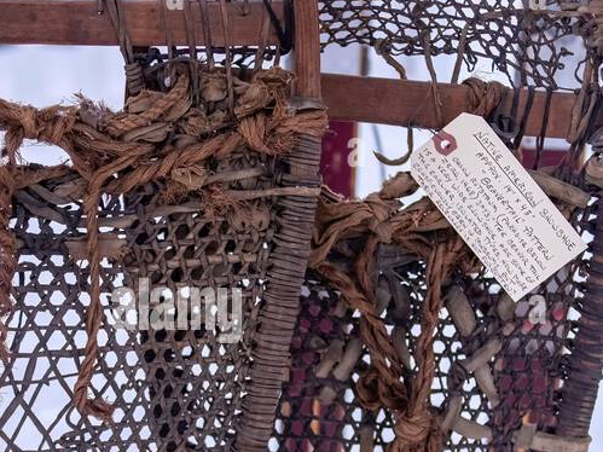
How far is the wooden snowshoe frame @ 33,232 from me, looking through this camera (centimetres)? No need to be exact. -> 102 cm.
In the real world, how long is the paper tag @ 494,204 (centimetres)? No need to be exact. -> 12 cm.
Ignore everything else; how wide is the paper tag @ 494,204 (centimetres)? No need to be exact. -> 6 cm.
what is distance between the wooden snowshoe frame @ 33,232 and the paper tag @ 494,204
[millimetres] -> 297 mm.
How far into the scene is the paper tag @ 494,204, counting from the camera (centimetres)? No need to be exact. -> 105 cm.
